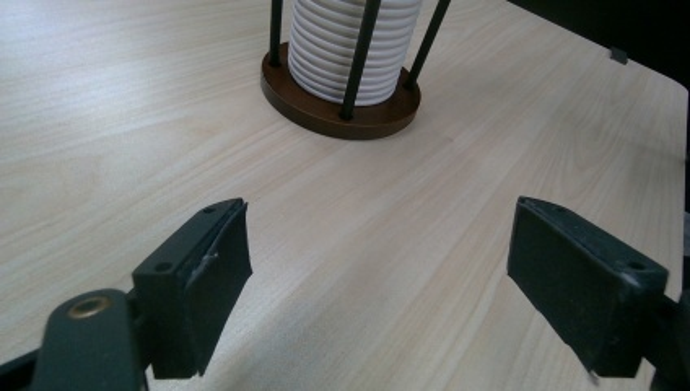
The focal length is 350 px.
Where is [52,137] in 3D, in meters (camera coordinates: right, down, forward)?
(-0.135, -0.027, 0.162)

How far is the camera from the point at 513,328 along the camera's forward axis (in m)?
0.15

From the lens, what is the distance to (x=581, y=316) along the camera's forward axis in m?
0.07

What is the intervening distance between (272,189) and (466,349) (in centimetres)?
11.0

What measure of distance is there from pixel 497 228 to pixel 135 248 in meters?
0.17

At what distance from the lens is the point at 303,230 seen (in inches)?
6.32

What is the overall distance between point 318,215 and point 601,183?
0.21 metres

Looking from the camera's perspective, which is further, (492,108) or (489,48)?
(489,48)

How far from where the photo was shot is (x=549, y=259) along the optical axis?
7.9 cm

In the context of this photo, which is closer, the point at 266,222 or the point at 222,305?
the point at 222,305

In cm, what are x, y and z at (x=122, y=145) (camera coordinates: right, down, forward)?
(-10.7, -2.4, 16.8)

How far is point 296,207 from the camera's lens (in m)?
0.17

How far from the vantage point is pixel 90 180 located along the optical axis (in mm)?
152

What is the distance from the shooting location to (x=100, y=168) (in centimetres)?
15.7

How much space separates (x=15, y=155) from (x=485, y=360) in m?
0.21

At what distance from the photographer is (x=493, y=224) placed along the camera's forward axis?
0.19 metres

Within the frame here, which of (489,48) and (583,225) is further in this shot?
(489,48)
